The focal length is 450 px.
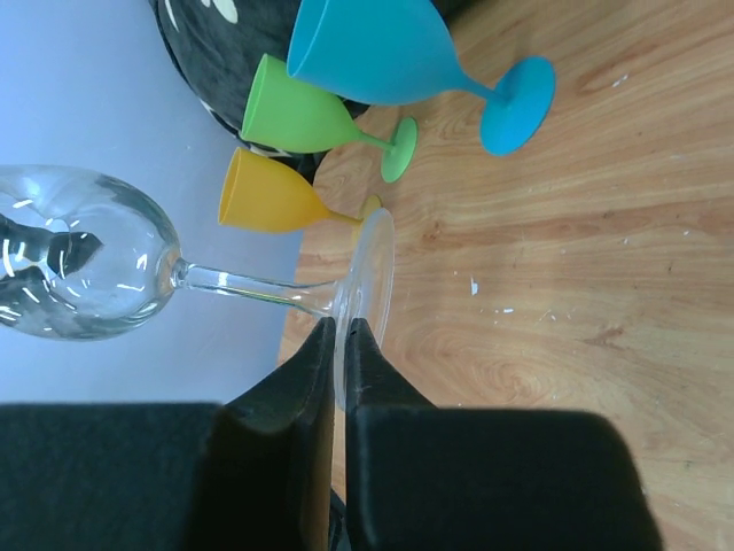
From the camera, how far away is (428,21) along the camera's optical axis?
0.862 ft

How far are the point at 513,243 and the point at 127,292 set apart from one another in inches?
9.45

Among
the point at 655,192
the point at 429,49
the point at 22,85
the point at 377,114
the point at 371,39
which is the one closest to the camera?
the point at 655,192

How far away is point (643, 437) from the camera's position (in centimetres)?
20.3

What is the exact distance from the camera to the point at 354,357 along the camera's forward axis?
0.107 m

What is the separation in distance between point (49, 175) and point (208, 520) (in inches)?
7.13

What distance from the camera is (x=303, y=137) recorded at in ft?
1.419

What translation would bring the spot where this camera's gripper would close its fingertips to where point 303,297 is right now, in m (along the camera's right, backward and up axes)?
(-0.015, -0.010, 0.011)

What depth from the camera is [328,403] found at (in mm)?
95

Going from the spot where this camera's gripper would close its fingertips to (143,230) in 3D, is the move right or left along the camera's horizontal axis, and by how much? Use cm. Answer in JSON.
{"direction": "left", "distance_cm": 7.6}

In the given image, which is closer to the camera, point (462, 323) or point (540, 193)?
point (540, 193)

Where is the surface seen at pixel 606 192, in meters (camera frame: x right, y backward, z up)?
(0.137, -0.250, 0.045)

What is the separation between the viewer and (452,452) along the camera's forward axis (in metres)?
0.032

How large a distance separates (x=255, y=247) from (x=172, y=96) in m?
0.283

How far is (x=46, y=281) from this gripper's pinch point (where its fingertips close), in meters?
0.107

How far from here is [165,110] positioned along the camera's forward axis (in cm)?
73.3

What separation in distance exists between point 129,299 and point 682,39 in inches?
11.39

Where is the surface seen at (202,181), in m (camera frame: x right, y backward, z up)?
(-0.276, -0.760, 0.154)

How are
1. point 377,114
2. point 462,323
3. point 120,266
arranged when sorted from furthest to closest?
point 377,114 > point 462,323 > point 120,266

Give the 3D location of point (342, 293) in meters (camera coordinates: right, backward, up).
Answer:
(-0.007, -0.148, -0.007)

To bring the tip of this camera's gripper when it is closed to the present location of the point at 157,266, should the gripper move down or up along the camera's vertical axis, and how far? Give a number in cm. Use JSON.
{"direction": "up", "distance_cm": 2.2}

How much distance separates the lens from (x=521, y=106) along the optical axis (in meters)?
0.325

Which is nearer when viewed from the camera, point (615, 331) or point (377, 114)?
point (615, 331)

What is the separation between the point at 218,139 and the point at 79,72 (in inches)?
8.67

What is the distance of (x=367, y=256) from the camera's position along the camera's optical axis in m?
0.157

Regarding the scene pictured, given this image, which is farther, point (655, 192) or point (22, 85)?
point (22, 85)

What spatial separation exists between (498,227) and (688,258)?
136 millimetres
